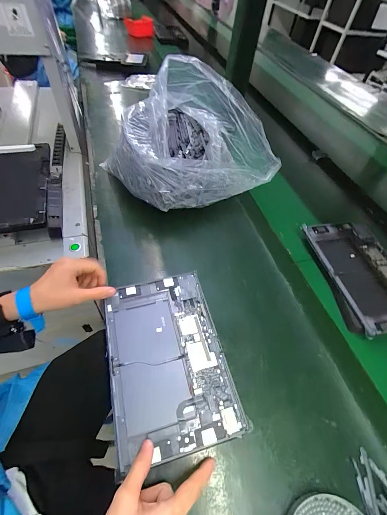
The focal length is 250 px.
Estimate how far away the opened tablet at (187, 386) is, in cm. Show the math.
Endpoints: (126, 286), (185, 456)
Real span ≈ 27.6 cm
Span in pixels = √((185 - 126)² + (456 - 286)²) = 180 px
Depth = focal length × real span / span in pixels = 250 × 27.6 / 180 = 38.3 cm
